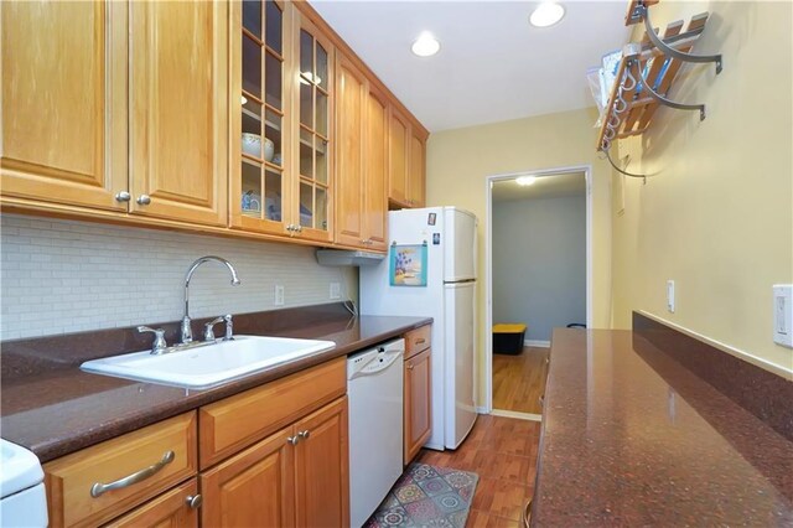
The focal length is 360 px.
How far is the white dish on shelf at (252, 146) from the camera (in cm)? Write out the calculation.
Endpoints: (251, 133), (251, 155)
Physical span ≈ 9.3 cm
Apparent span = 155 - 133 = 22 px
Distance from the camera = focal length · physical span / apparent span = 360 · 9.3 / 22 = 152.2 cm
